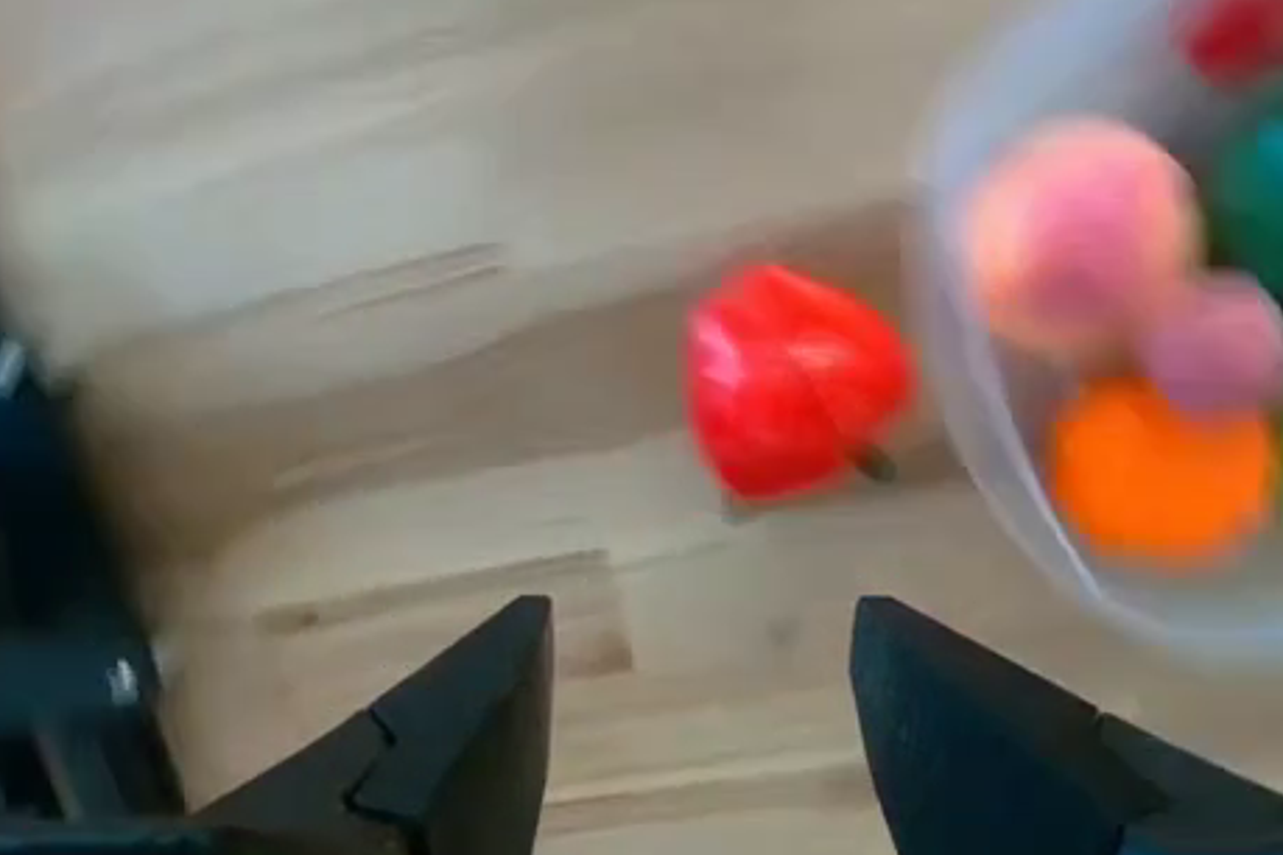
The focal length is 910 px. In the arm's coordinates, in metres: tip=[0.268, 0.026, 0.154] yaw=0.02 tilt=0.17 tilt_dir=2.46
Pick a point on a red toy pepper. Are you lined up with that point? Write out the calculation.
Red toy pepper: at (803, 381)
Going straight down, the gripper lands at: (746, 448)
Gap right in the picture: about 0.014 m
Gap up in the picture: about 0.017 m
Picture right, in the arm's axes = (cos(yaw), sin(yaw)) = (cos(0.02), sin(0.02)) = (1.000, 0.020)
Picture up, in the arm's axes = (-sin(yaw), cos(yaw)) = (-0.020, 1.000)
Move = gap right * picture right + gap up * picture up = 0.014 * (1.000, 0.020) + 0.017 * (-0.020, 1.000) = (0.014, 0.017) m
Goal = tip + move = (0.268, 0.026) + (0.014, 0.017) = (0.282, 0.043) m
Length of the move = sqrt(0.014^2 + 0.017^2) = 0.022 m
Lined up (within 0.02 m)? 0.022 >= 0.02, so no
